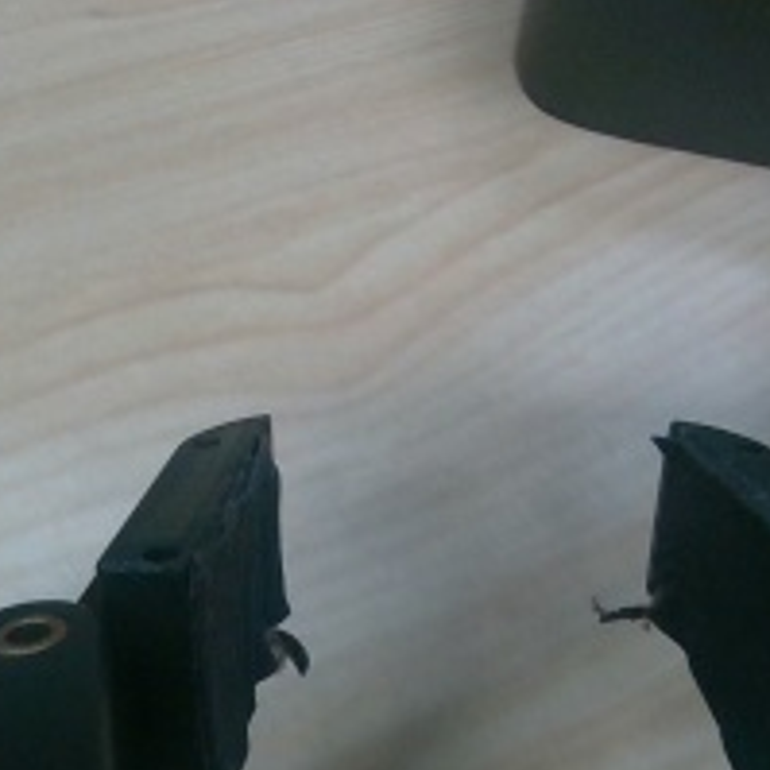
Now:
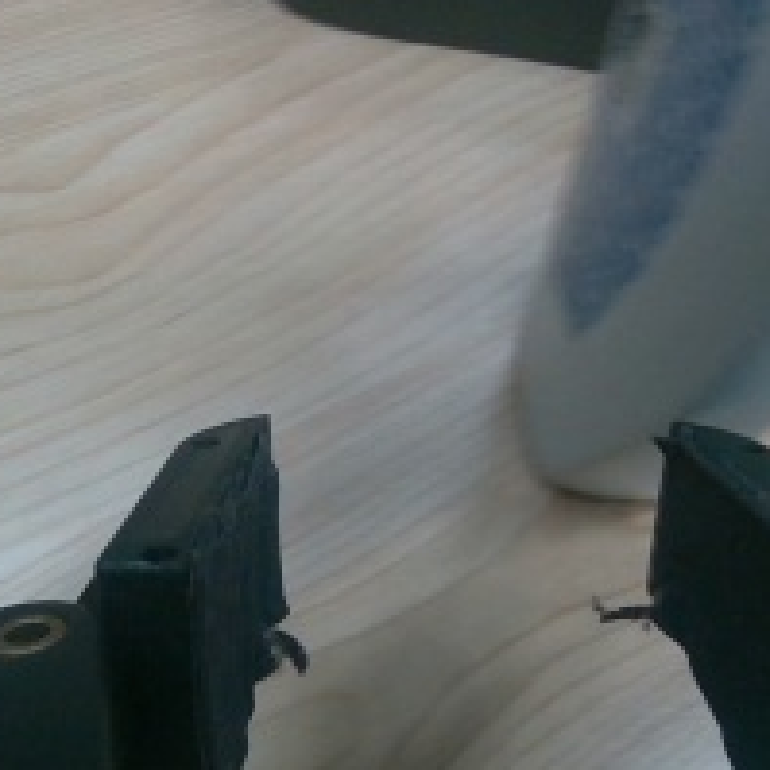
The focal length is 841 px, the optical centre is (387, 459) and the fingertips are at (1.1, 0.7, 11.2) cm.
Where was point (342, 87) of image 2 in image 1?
[596, 194]
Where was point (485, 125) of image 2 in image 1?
[743, 244]
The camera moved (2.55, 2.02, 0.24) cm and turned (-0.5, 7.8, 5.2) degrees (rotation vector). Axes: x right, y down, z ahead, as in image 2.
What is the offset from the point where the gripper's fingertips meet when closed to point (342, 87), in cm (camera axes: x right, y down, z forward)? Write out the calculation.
Match in image 1: (596, 194)
Lens distortion: small
With the camera's turn undone = (596, 194) rotated by (0.5, -7.8, -5.2) degrees = (454, 179)
Shift in x = 454 - 342 = 112 px
Pixels from centre = 454 - 387 = 67 px
Depth = (focal length * move right - pixels from centre * move ahead) / shift = (841 * 2.55 - 67 * 0.24) / 112 = (2144.55 - 16.08) / 112 = 2128.47 / 112 = 19.0 cm
Right of the camera = (x - centre x) * depth / focal length = (342 - 387) * 19.0 / 841 = -1.0 cm
Down from the camera = (y - centre y) * depth / focal length = (87 - 459) * 19.0 / 841 = -8.4 cm
From the fingertips = (right, down, depth) - fingertips = (-1.0, -8.4, 19.0) - (1.1, 0.7, 11.2) = (-2.1, -9.1, 7.8) cm
If I closed now, would that point be between the fingertips? no
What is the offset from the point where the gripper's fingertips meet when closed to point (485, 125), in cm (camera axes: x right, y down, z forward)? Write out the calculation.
Match in image 1: (743, 244)
Lens distortion: small
With the camera's turn undone = (743, 244) rotated by (0.5, -7.8, -5.2) degrees = (595, 221)
Shift in x = 595 - 485 = 110 px
Pixels from centre = 595 - 387 = 208 px
Depth = (focal length * move right - pixels from centre * move ahead) / shift = (841 * 2.55 - 208 * 0.24) / 110 = (2144.55 - 49.92) / 110 = 2094.63 / 110 = 19.0 cm
Right of the camera = (x - centre x) * depth / focal length = (485 - 387) * 19.0 / 841 = 2.2 cm
Down from the camera = (y - centre y) * depth / focal length = (125 - 459) * 19.0 / 841 = -7.5 cm
From the fingertips = (right, down, depth) - fingertips = (2.2, -7.5, 19.0) - (1.1, 0.7, 11.2) = (1.1, -8.2, 7.8) cm
If I closed now, would that point be between the fingertips? no
